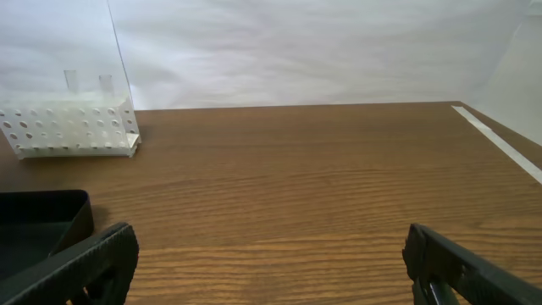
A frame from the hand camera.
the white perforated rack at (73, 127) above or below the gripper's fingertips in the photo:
Above.
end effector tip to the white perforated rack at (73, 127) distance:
443 mm.
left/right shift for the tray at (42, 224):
276 mm to the left.
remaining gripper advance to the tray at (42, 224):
136 mm.
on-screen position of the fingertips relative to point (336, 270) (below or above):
Above.
